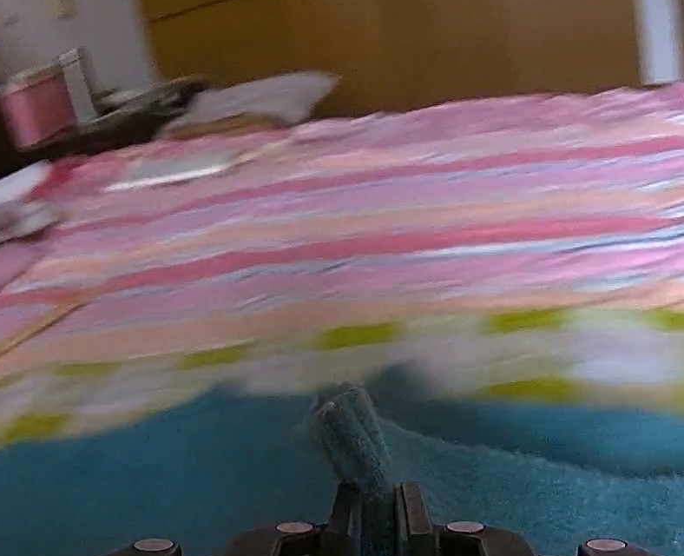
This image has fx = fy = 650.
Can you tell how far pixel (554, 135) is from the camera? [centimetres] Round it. 78 cm
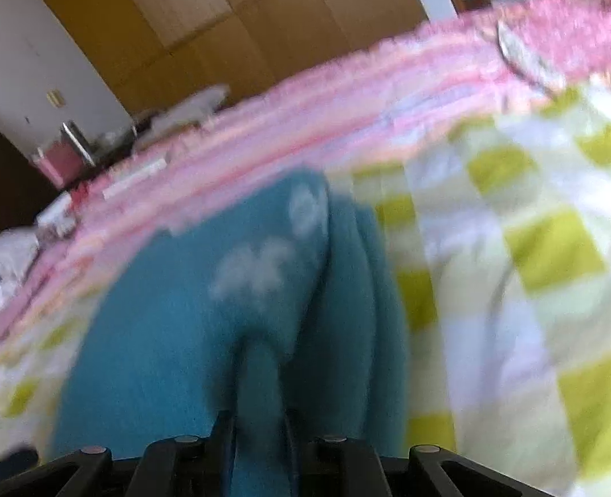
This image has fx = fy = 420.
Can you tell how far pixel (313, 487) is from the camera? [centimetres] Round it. 8 cm
